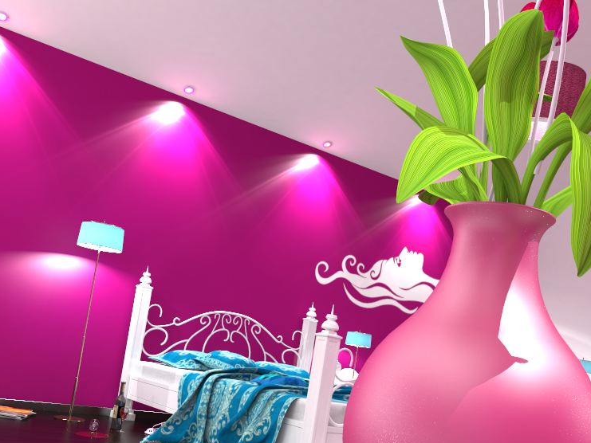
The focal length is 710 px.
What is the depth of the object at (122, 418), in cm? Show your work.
Edges: (124, 406), (120, 432)
Physical size ≈ 16.9 cm
Apparent size = √((124 - 120)² + (432 - 406)²) = 26 px
Distance from the camera = focal length × physical size / apparent size = 710 × 16.9 / 26 = 461.5 cm
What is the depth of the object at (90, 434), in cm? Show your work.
Edges: (75, 433), (108, 436)
Physical size ≈ 19.6 cm
Apparent size = √((108 - 75)² + (436 - 433)²) = 33 px
Distance from the camera = focal length × physical size / apparent size = 710 × 19.6 / 33 = 421.7 cm
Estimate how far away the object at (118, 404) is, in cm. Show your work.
Edges: (123, 381), (117, 431)
Physical size ≈ 33.1 cm
Apparent size = √((123 - 117)² + (431 - 381)²) = 50 px
Distance from the camera = focal length × physical size / apparent size = 710 × 33.1 / 50 = 470.0 cm
